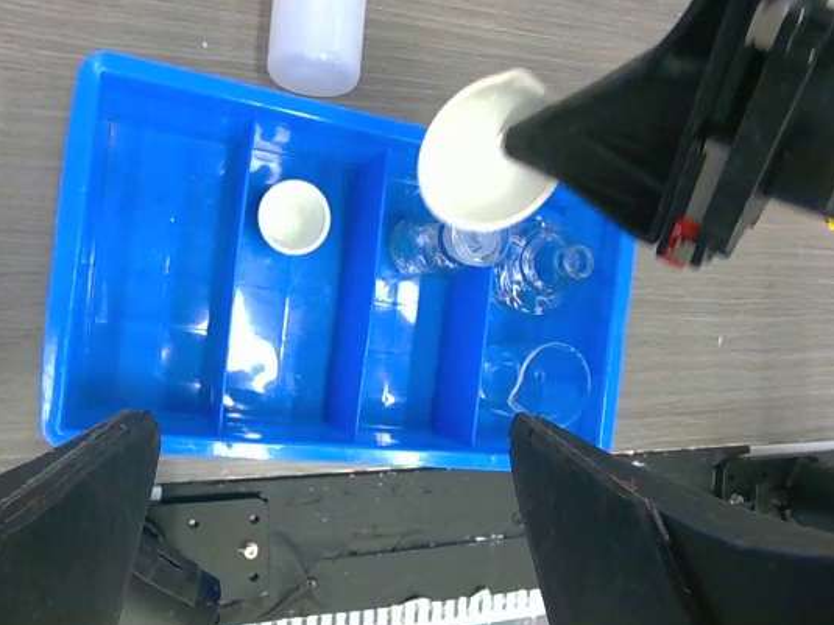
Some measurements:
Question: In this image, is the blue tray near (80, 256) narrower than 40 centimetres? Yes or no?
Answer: Yes

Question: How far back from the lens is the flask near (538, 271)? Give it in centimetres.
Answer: 40 centimetres.

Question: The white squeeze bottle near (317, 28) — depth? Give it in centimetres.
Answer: 36 centimetres from the camera.

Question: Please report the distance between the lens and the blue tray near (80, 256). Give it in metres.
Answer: That's 0.31 metres.

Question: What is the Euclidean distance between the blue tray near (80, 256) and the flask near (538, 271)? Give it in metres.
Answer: About 0.28 metres apart.

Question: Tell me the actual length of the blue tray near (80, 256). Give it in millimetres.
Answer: Around 346 millimetres long.

